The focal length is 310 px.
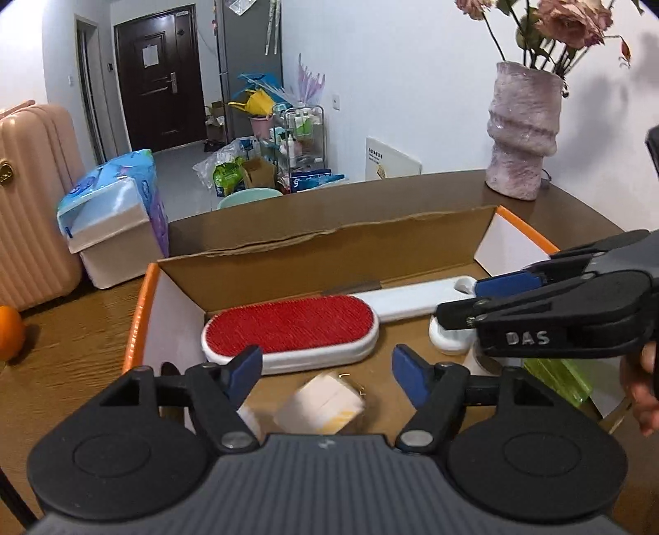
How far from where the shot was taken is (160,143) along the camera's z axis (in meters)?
3.664

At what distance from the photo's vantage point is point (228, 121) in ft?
8.012

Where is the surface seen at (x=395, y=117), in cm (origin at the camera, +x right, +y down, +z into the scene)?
(27.2, -63.3, 111.3)

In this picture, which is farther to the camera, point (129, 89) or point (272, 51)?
point (129, 89)

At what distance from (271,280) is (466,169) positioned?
0.838 m

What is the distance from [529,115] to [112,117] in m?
4.286

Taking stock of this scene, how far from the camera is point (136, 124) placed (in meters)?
3.342

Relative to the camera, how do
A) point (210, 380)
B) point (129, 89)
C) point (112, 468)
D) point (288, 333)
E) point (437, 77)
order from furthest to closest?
point (129, 89), point (437, 77), point (288, 333), point (210, 380), point (112, 468)

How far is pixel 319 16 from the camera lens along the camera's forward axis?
137.5 centimetres

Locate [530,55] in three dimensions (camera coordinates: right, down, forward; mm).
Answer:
(306, -331, 297)

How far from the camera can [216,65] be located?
10.880 feet

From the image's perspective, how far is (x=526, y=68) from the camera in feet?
1.042

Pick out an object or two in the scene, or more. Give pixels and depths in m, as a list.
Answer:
- green bottle (556, 375): 0.170 m
- white handle (419, 298): 0.243 m
- orange cardboard box (146, 298): 0.178 m
- cream plug adapter (321, 405): 0.154 m
- pink vase (523, 132): 0.382 m

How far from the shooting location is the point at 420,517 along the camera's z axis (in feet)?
0.121

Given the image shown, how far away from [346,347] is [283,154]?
1.913 m

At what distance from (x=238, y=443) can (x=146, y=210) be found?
11.04 inches

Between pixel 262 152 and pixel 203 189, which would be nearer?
pixel 262 152

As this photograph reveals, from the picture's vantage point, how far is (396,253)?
27.2 cm
